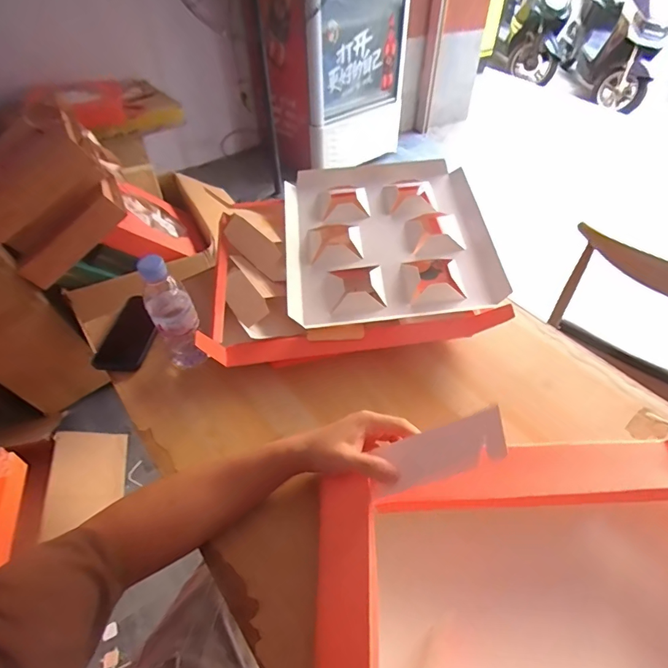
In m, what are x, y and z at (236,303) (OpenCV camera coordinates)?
(-0.152, -0.047, 0.697)

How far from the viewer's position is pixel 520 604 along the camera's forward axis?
0.45 m

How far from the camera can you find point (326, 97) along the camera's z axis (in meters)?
2.37

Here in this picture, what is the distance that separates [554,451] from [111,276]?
1207 millimetres

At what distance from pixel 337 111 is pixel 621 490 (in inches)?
97.02

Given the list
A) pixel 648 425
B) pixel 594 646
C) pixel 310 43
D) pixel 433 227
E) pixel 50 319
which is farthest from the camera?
pixel 310 43

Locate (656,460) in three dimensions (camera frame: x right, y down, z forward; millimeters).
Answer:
(357, 140, 470)

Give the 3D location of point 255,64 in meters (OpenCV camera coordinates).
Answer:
(-0.414, -1.421, 2.376)

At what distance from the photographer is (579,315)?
3.894ft

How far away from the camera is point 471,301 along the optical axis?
0.66 m

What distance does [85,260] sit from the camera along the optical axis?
1205mm

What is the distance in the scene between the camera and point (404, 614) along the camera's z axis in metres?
0.43

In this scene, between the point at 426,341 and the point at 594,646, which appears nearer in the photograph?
the point at 594,646

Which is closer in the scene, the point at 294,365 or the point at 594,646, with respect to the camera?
the point at 594,646

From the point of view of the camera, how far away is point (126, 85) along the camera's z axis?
2060 millimetres

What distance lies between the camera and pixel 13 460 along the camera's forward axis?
1.19 metres

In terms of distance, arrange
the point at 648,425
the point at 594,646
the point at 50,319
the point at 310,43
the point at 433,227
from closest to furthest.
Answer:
1. the point at 594,646
2. the point at 648,425
3. the point at 433,227
4. the point at 50,319
5. the point at 310,43

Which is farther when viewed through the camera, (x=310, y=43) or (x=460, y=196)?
(x=310, y=43)

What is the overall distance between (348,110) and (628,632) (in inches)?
103.27

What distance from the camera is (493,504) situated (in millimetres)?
470

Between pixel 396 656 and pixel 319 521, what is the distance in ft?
0.48

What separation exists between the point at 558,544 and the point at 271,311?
47.7cm

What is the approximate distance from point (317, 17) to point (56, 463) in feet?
6.86
